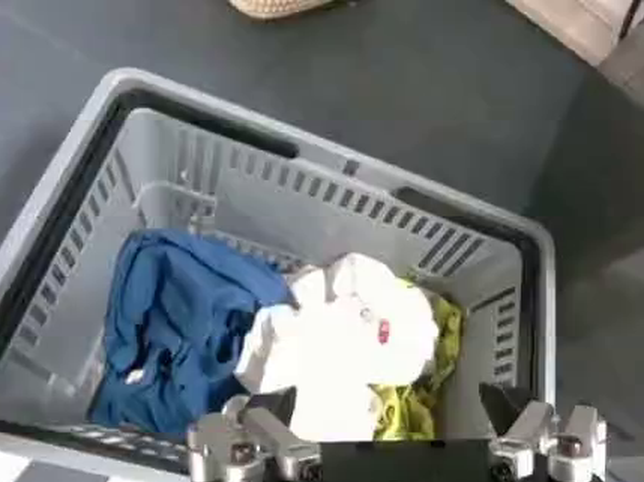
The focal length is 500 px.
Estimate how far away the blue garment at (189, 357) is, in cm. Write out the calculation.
True size ≈ 19.9 cm
Edge pixels: (176, 434), (210, 238)
Size in the image = √((210 − 176)² + (434 − 238)²) = 199 px
Distance from the camera = focal length × true size ÷ size in the image = 500 × 19.9 ÷ 199 = 50.0 cm
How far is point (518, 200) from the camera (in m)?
0.863
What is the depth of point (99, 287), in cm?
46.4
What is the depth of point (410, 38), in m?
0.946
